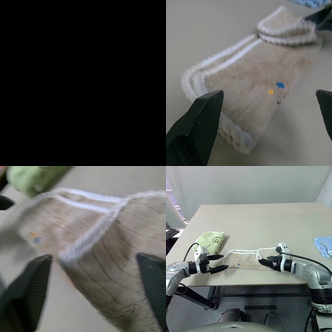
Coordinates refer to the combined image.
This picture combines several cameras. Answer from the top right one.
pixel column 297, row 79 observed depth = 19 cm
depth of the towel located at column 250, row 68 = 19 cm
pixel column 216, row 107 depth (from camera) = 9 cm
